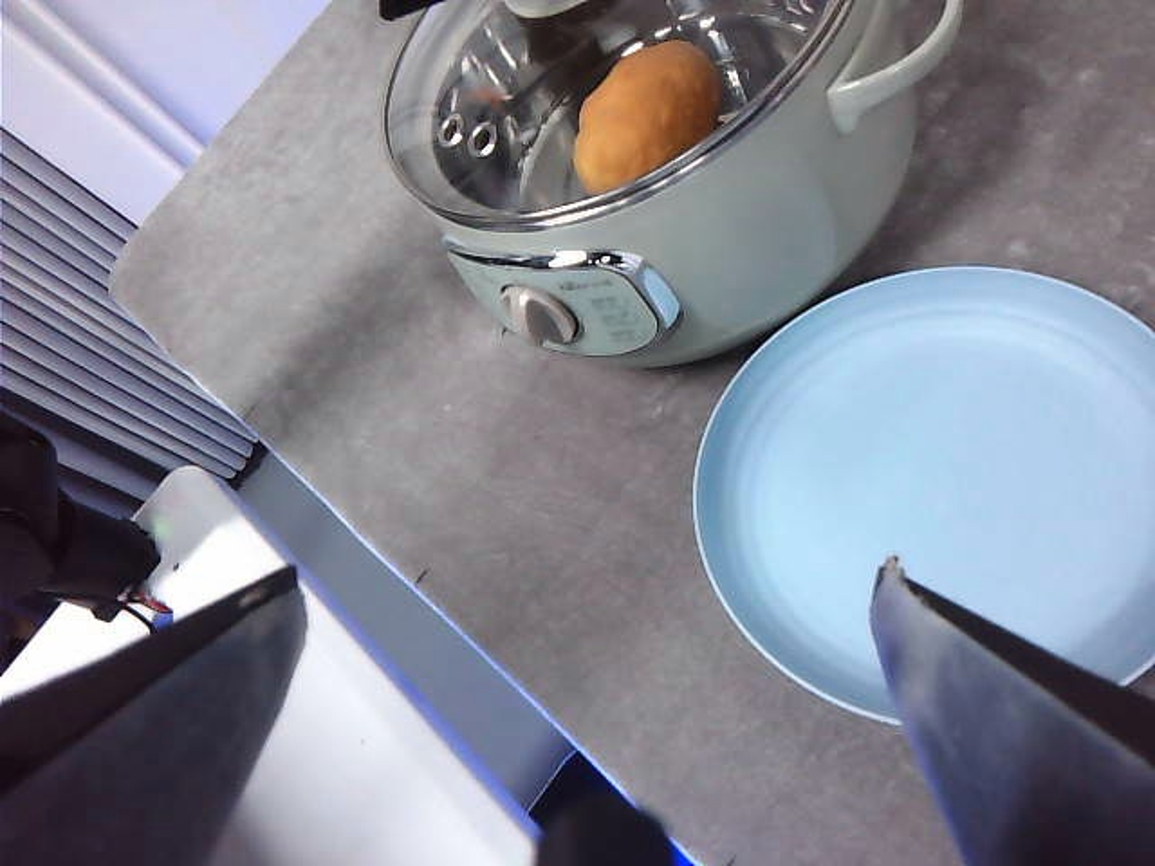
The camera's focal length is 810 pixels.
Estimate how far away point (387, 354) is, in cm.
55.2
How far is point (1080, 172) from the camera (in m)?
0.390
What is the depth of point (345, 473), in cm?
51.8
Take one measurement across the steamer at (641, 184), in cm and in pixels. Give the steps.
Physical span ≈ 23.4 cm
Edges: (403, 184), (901, 184)
Apparent span = 901 - 403 = 498 px
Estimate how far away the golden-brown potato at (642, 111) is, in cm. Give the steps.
Physical span ≈ 8.3 cm
Edges: (573, 155), (715, 66)
Apparent span = √((715 - 573)² + (155 - 66)²) = 168 px
Depth = focal length × physical span / apparent span = 810 × 8.3 / 168 = 40.0 cm
